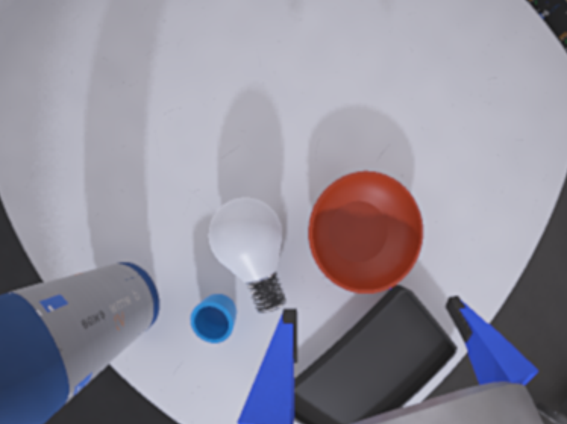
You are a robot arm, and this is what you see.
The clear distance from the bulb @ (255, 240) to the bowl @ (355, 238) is 0.7 inches.
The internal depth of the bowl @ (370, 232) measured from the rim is 1.1 inches.
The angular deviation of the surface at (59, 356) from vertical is 0°.
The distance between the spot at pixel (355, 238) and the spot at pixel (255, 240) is 3.8 inches.
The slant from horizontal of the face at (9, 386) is 63°.
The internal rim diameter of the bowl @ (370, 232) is 3.6 inches.
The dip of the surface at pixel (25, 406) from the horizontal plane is 64°.
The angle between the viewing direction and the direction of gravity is 3°.
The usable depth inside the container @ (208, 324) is 1.1 inches.
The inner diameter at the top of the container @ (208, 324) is 1.1 inches.
